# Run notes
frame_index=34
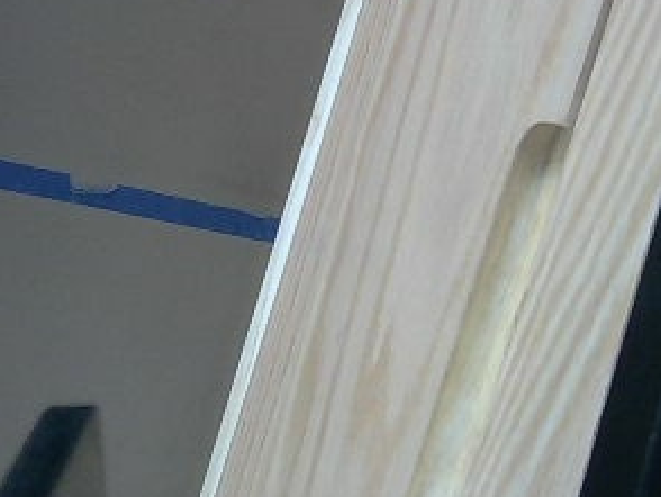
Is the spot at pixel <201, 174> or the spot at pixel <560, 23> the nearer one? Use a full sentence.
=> Between the spot at pixel <201, 174> and the spot at pixel <560, 23>, the one closer to the camera is the spot at pixel <560, 23>.
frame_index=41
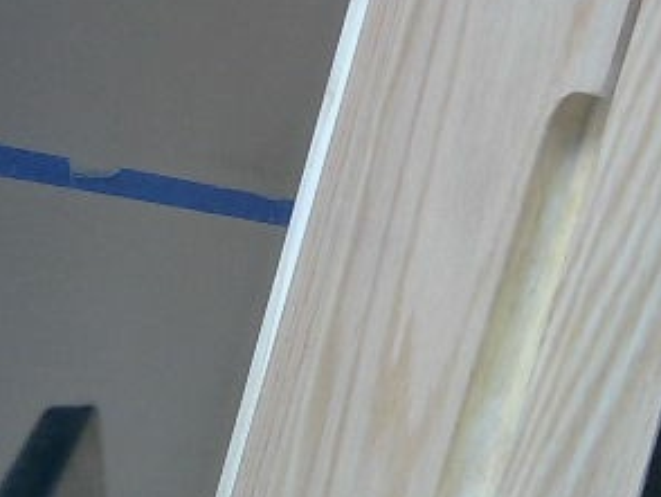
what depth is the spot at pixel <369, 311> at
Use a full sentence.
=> The picture puts the spot at pixel <369, 311> at a depth of 298 mm.
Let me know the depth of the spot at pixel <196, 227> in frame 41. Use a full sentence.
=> Looking through the camera, the spot at pixel <196, 227> in frame 41 is about 358 mm away.
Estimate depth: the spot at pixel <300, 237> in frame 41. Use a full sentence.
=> The spot at pixel <300, 237> in frame 41 appears at a camera distance of 360 mm.
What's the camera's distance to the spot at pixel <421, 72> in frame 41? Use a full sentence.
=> The estimated depth of the spot at pixel <421, 72> in frame 41 from the camera is 295 mm.
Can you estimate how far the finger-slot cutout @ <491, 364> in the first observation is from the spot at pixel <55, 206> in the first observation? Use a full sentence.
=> A straight line from the spot at pixel <55, 206> in the first observation to the finger-slot cutout @ <491, 364> in the first observation would be 173 mm long.
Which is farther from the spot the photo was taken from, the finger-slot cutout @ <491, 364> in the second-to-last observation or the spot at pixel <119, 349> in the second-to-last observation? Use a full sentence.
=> Ranking the finger-slot cutout @ <491, 364> in the second-to-last observation and the spot at pixel <119, 349> in the second-to-last observation by depth, the farther comes out as the spot at pixel <119, 349> in the second-to-last observation.
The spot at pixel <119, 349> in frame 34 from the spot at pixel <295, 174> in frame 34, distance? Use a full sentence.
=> The spot at pixel <119, 349> in frame 34 and the spot at pixel <295, 174> in frame 34 are 90 mm apart.
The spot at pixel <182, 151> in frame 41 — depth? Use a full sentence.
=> The range from the camera to the spot at pixel <182, 151> in frame 41 is 350 mm.
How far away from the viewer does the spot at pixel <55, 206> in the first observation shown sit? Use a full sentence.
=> From the lens, the spot at pixel <55, 206> in the first observation shown is about 362 mm away.
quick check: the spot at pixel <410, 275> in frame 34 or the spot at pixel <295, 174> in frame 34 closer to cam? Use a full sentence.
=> Looking at the spot at pixel <410, 275> in frame 34 and the spot at pixel <295, 174> in frame 34, what sits nearer the lens is the spot at pixel <410, 275> in frame 34.
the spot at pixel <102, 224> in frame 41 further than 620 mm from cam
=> No
